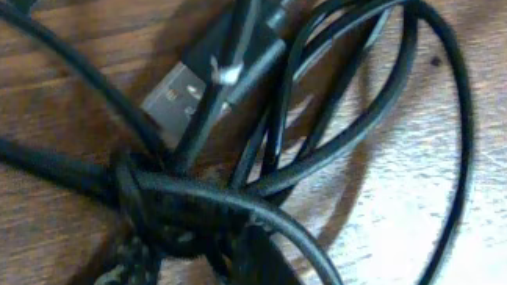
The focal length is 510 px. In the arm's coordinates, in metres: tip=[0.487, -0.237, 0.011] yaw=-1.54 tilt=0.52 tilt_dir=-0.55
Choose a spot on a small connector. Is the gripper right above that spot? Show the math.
Small connector: at (169, 104)
Going straight down, the gripper lands at: (197, 245)
Gap right in the image ≈ -0.003 m
Gap up in the image ≈ 0.026 m
Image right, in the arm's axes = (cos(yaw), sin(yaw)) = (cos(-1.54), sin(-1.54)) = (0.031, -1.000)
Image up, in the arm's axes = (-sin(yaw), cos(yaw)) = (1.000, 0.031)
Move = gap right * image right + gap up * image up = -0.003 * (0.031, -1.000) + 0.026 * (1.000, 0.031) = (0.026, 0.004) m
New position = tip + move = (0.487, -0.237) + (0.026, 0.004) = (0.513, -0.233) m
Length of the move = sqrt(0.026^2 + 0.004^2) = 0.026 m
Lined up (within 0.02 m)? 0.026 >= 0.02, so no
